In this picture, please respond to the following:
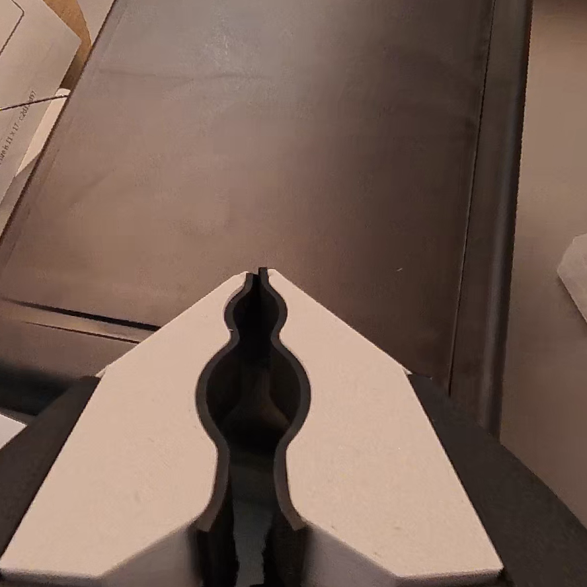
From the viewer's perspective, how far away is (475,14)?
198 millimetres

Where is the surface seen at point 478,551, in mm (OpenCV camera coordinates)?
(23, 33, 66)

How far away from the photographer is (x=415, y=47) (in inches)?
7.63

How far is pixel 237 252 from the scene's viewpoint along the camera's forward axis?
0.531ft

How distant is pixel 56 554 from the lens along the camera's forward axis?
0.063 m

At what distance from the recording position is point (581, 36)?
0.485 m

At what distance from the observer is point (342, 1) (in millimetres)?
207

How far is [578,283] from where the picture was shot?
1.229 ft

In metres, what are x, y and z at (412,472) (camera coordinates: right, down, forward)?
(0.017, 0.026, 0.077)

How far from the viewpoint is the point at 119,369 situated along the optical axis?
0.095m

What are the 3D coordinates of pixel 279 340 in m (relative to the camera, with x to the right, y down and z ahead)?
(-0.003, 0.010, 0.105)

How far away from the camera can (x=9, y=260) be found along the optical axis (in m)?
0.168
